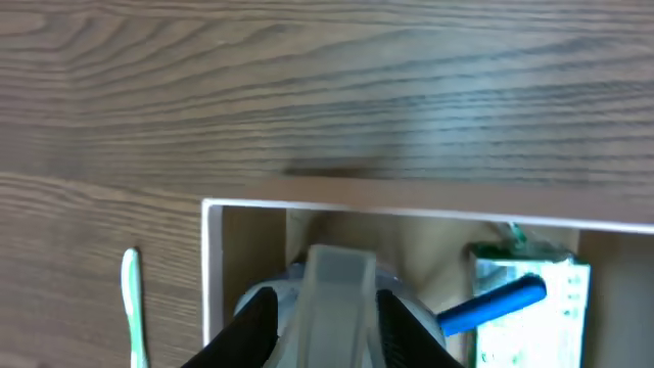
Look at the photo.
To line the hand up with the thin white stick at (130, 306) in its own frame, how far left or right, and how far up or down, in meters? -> Go 0.154 m to the left and 0.125 m down.
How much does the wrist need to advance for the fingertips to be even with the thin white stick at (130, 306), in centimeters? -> 11.7 cm ahead.
